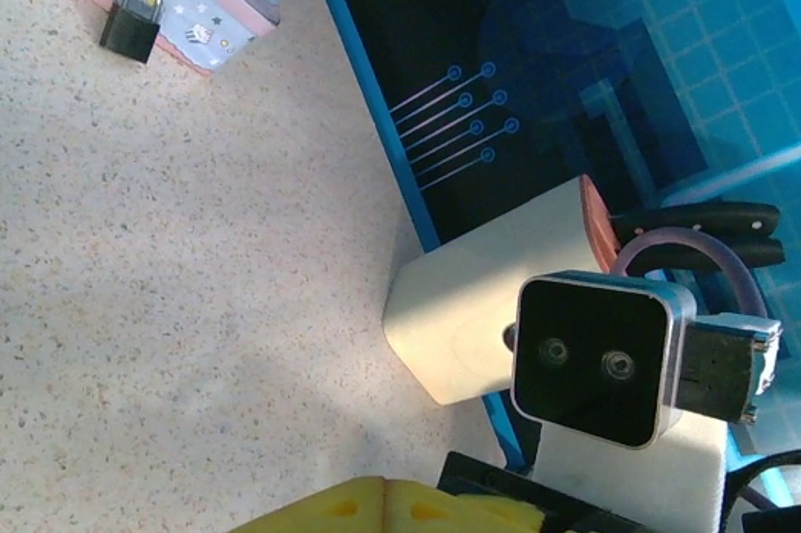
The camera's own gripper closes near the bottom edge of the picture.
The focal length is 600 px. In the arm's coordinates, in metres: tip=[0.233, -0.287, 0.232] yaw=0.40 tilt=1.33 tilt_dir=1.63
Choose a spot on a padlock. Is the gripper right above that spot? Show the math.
Padlock: at (127, 32)
Spot straight below the gripper: left of the image
Offset right in the image ≈ -0.022 m (as if seen from straight overhead; perspective puts the point's pixel right of the landing spot)
Offset up in the image ≈ 0.339 m
Image right, in the arm's axes = (cos(yaw), sin(yaw)) = (cos(0.40), sin(0.40)) = (0.921, 0.389)
Image up, in the arm's axes = (-sin(yaw), cos(yaw)) = (-0.389, 0.921)
Move = offset right × image right + offset up × image up = -0.022 × (0.921, 0.389) + 0.339 × (-0.389, 0.921) = (-0.152, 0.304) m
Goal = tip + move = (0.233, -0.287) + (-0.152, 0.304) = (0.081, 0.017) m
Distance to move = √((-0.152)² + 0.304²) = 0.340 m
Lined up (within 0.02 m)? 0.340 ≥ 0.02, so no
